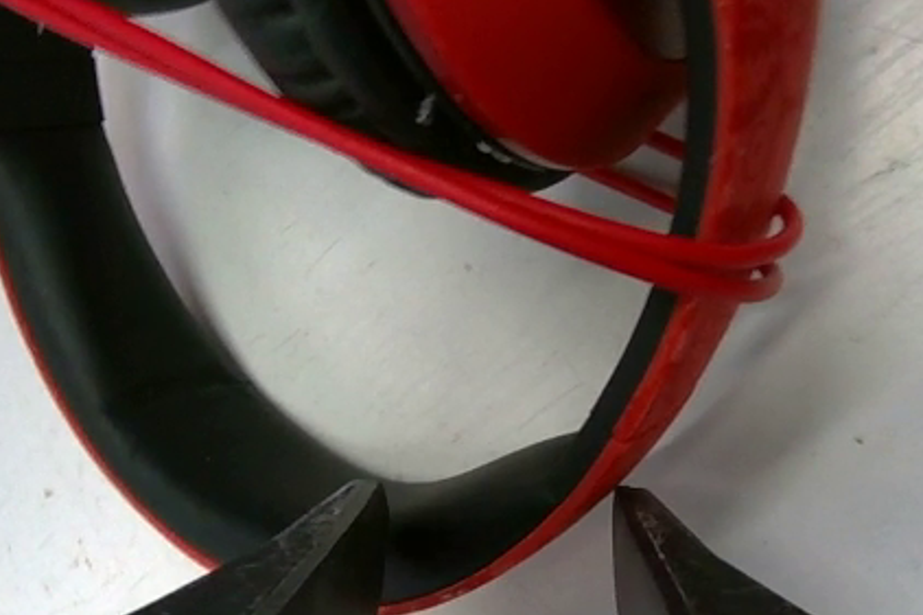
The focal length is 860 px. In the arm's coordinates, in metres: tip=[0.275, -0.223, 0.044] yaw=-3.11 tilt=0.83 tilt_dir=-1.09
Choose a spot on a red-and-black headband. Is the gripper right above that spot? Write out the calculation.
Red-and-black headband: at (64, 314)
Spot straight below the gripper: (498, 504)
Gap right in the image ≈ -0.104 m
Gap up in the image ≈ 0.031 m
Image right, in the arm's axes = (cos(yaw), sin(yaw)) = (cos(-3.11), sin(-3.11)) = (-1.000, -0.032)
Image up, in the arm's axes = (-sin(yaw), cos(yaw)) = (0.032, -1.000)
Move = gap right × image right + gap up × image up = -0.104 × (-1.000, -0.032) + 0.031 × (0.032, -1.000) = (0.105, -0.028) m
Target = tip + move = (0.275, -0.223) + (0.105, -0.028) = (0.380, -0.251) m
Distance to move = √(0.105² + (-0.028)²) = 0.109 m
Lined up (within 0.02 m)? 0.109 ≥ 0.02, so no
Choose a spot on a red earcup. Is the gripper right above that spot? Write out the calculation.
Red earcup: at (501, 7)
Spot straight below the gripper: (498, 504)
Gap right in the image ≈ 0.024 m
Gap up in the image ≈ 0.067 m
Image right, in the arm's axes = (cos(yaw), sin(yaw)) = (cos(-3.11), sin(-3.11)) = (-1.000, -0.032)
Image up, in the arm's axes = (-sin(yaw), cos(yaw)) = (0.032, -1.000)
Move = gap right × image right + gap up × image up = 0.024 × (-1.000, -0.032) + 0.067 × (0.032, -1.000) = (-0.022, -0.068) m
Target = tip + move = (0.275, -0.223) + (-0.022, -0.068) = (0.253, -0.291) m
Distance to move = √((-0.022)² + (-0.068)²) = 0.071 m
Lined up (within 0.02 m)? 0.071 ≥ 0.02, so no
